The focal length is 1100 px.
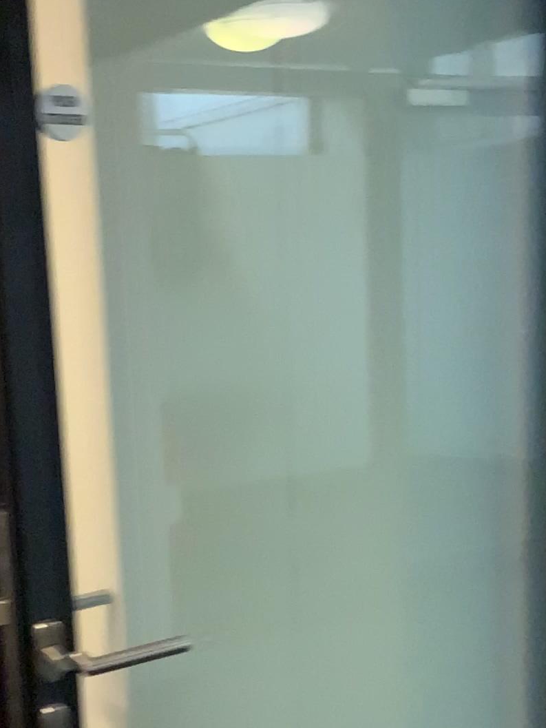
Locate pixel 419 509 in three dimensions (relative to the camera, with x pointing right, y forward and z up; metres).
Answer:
(0.23, 1.71, -0.23)

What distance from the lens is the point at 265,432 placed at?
1.53 meters

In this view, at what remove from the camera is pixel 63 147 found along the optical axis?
1.37 m

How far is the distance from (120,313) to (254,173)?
28 centimetres

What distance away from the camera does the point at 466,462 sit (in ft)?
5.77

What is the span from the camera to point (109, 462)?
1.36 metres

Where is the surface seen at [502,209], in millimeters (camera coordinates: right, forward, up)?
(358, 1768, 240)

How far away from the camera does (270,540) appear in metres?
1.55

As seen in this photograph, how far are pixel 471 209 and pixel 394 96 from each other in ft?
0.73

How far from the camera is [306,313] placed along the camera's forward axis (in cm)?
156

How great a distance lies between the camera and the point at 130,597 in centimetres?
142

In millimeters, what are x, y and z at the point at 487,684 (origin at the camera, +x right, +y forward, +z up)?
(355, 1821, -532)

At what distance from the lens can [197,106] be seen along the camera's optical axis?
143cm

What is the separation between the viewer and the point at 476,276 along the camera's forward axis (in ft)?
5.72
